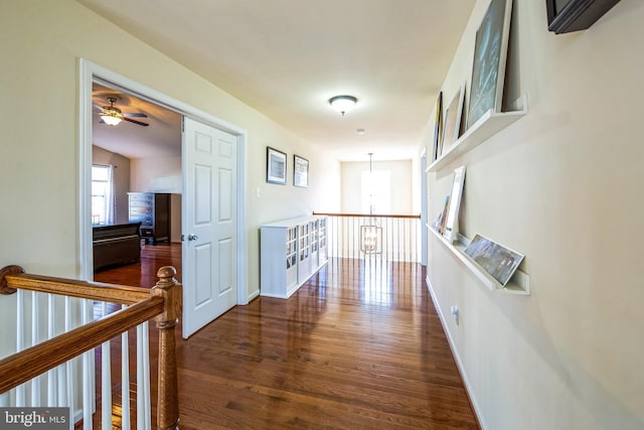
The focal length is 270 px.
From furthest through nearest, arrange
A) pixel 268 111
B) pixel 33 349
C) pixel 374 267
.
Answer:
pixel 374 267, pixel 268 111, pixel 33 349

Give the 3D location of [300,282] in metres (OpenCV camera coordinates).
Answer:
(-0.32, 1.00, 4.00)

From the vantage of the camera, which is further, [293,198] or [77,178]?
[293,198]

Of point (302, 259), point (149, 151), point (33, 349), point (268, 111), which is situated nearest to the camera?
point (33, 349)

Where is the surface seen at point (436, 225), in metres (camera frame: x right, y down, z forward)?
(1.11, 0.10, 2.62)

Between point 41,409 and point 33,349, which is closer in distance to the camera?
point 33,349

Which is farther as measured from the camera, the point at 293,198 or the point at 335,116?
the point at 293,198

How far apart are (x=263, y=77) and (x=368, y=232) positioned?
4.07 metres

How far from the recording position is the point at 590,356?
0.69 meters

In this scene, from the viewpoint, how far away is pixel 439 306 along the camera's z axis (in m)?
2.99

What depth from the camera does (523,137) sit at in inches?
40.0

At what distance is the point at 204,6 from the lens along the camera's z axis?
163 centimetres

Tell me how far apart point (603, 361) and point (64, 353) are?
141cm

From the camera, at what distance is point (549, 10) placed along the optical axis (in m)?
0.74

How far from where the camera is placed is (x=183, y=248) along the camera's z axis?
99.3 inches

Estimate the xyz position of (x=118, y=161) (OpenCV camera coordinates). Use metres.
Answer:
(-6.16, -1.61, 8.17)

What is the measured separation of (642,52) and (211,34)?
2.18 meters

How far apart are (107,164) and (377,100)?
326 inches

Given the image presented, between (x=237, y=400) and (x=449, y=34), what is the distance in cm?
283

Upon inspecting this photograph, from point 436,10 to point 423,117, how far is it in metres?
2.22

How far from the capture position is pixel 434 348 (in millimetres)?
2312

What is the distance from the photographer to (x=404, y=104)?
3.27m

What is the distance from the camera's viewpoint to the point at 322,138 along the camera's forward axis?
16.8 ft
